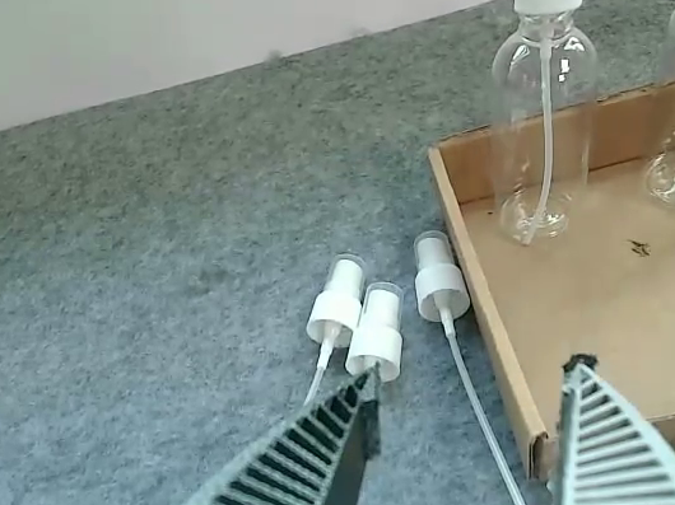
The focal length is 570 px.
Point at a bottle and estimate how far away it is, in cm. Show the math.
Location: (544, 66)
Edges: (495, 118), (590, 119)
Size in pixels = √((590 − 495)² + (119 − 118)²) = 95 px
Actual size ≈ 3.9 cm
Distance = focal length × actual size ÷ size in pixels = 570 × 3.9 ÷ 95 = 23.4 cm
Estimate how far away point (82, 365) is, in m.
0.286
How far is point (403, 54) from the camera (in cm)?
39.8
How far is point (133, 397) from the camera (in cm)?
26.9
